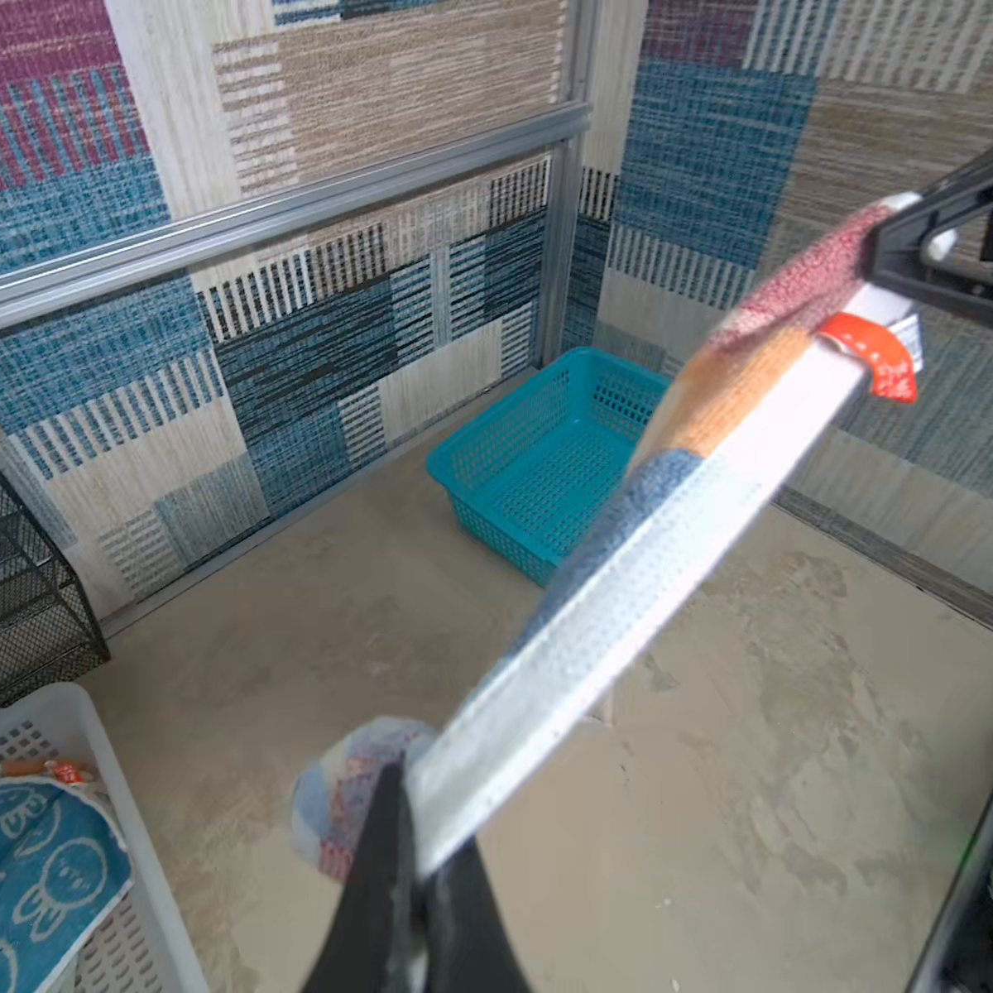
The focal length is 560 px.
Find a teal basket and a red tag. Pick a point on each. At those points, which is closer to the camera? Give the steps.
Teal basket: at (530, 470), depth ≈ 81.3 cm
Red tag: at (894, 366), depth ≈ 16.9 cm
Depths: 16.9 < 81.3
Closer to the camera: red tag
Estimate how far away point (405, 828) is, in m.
0.074
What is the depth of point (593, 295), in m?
0.901
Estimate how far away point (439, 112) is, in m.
0.655
